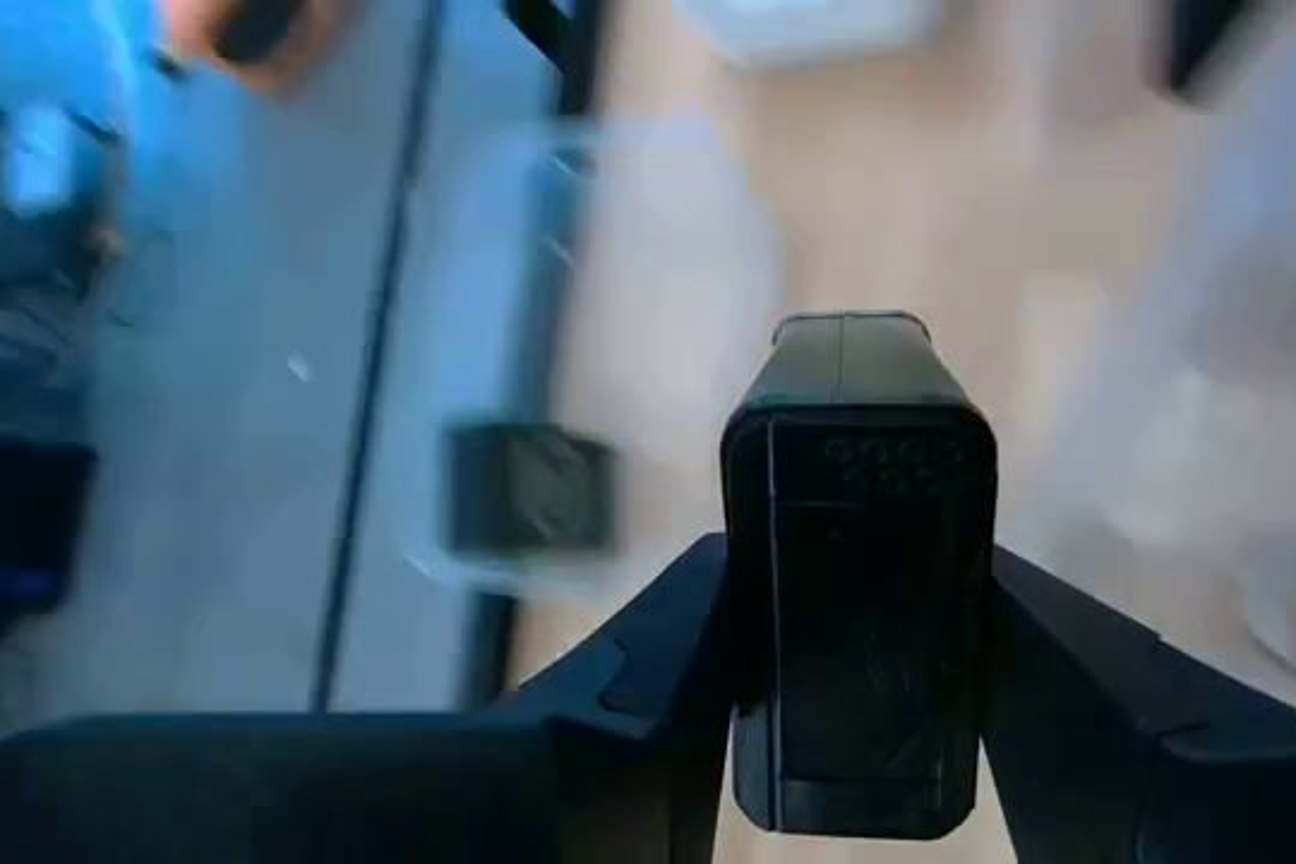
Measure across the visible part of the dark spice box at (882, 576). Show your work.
True size ≈ 2.8 cm
Opposite edges: (733, 576), (990, 576)
Size in pixels = 990 - 733 = 257 px
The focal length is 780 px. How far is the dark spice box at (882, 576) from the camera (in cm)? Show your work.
Distance = focal length * true size / size in pixels = 780 * 2.8 / 257 = 8.5 cm
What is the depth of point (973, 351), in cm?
32.1
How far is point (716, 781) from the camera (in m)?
0.082
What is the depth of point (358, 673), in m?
1.556
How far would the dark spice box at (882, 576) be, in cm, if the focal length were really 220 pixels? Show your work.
Distance = focal length * true size / size in pixels = 220 * 2.8 / 257 = 2.4 cm
